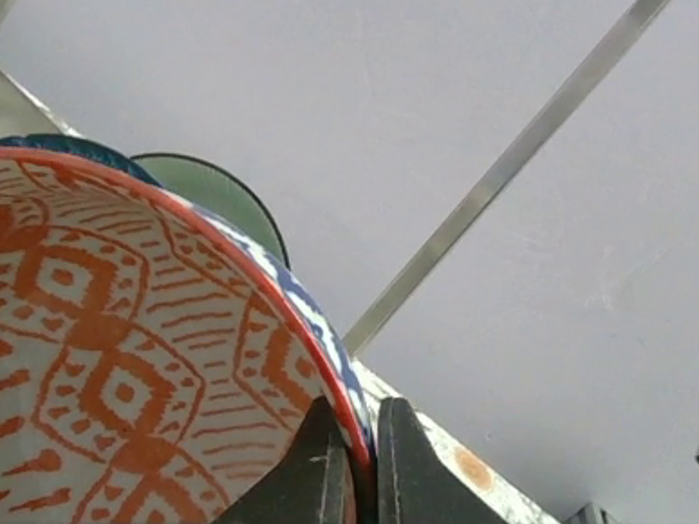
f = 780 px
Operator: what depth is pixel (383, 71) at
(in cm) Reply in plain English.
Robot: The estimated depth of pixel (383, 71) from the camera is 61.4 centimetres.
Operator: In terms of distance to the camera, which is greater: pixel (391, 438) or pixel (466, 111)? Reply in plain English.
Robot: Between pixel (391, 438) and pixel (466, 111), the greater distance from the camera belongs to pixel (466, 111).
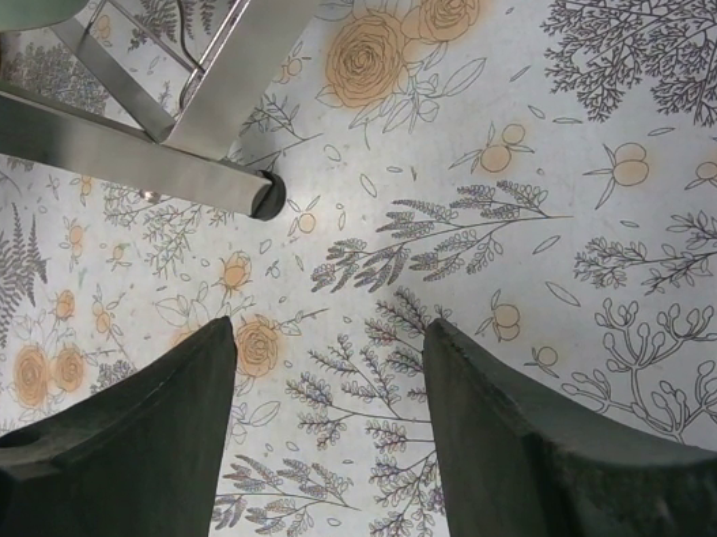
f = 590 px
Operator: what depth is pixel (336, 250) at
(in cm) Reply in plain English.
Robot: The estimated depth of pixel (336, 250) from the camera is 26.0 centimetres.
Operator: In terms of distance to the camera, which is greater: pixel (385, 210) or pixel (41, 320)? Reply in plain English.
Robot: Between pixel (385, 210) and pixel (41, 320), the greater distance from the camera belongs to pixel (41, 320).
